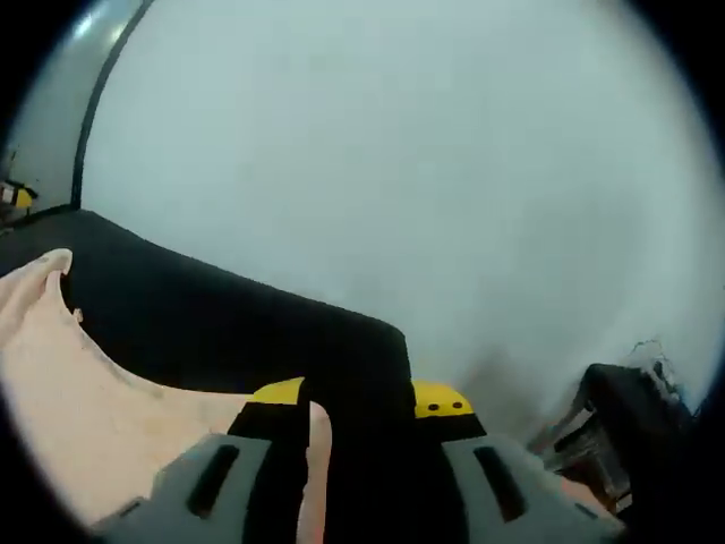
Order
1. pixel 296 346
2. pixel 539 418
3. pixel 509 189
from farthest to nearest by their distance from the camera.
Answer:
pixel 539 418 → pixel 509 189 → pixel 296 346

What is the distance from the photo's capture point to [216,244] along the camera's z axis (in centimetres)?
42.5

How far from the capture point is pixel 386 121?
1.084ft

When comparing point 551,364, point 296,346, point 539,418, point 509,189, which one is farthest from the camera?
point 539,418

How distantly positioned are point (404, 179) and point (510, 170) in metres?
0.194

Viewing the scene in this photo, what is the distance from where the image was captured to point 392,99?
0.315 meters

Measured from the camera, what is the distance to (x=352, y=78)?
12.03 inches

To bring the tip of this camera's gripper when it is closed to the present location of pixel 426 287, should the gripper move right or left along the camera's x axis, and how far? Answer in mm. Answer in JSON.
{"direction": "right", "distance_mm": 104}

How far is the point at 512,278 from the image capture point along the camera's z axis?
39.9 cm

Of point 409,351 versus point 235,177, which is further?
point 409,351

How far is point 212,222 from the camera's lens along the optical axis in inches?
16.14

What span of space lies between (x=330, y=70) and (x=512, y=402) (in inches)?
35.61

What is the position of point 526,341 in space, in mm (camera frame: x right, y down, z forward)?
(378, 161, 442)

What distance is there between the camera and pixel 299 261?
0.424 metres

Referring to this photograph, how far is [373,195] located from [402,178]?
0.056 meters

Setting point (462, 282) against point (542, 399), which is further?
point (542, 399)

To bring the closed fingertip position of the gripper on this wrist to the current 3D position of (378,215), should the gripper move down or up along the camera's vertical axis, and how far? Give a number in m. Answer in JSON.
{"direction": "up", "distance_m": 0.147}

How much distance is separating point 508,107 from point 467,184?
18.1cm

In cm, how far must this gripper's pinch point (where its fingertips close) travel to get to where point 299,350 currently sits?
19.3

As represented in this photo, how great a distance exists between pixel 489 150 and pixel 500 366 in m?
0.471

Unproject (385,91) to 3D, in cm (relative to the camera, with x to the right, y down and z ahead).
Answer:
(3.8, -29.6, 31.1)

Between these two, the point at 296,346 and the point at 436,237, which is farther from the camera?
the point at 436,237

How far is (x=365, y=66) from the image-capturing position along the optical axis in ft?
0.967

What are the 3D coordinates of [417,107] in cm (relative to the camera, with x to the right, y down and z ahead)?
(9.0, -26.8, 31.6)

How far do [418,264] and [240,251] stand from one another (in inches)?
13.26

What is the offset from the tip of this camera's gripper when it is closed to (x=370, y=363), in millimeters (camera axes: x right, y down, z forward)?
(1, 69, 182)

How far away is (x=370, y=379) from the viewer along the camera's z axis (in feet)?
0.914
